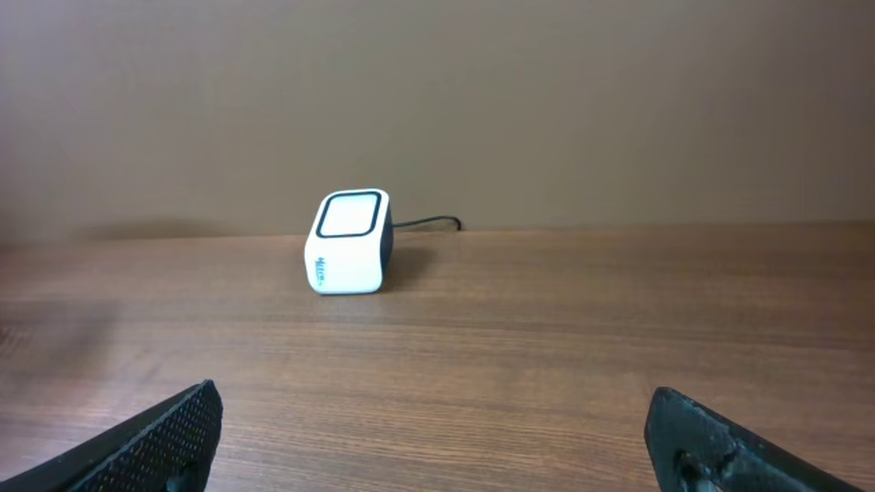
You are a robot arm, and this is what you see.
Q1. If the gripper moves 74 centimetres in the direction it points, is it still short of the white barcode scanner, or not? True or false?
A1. False

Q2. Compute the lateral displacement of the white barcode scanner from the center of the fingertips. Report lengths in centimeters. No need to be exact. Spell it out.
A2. Ten centimetres left

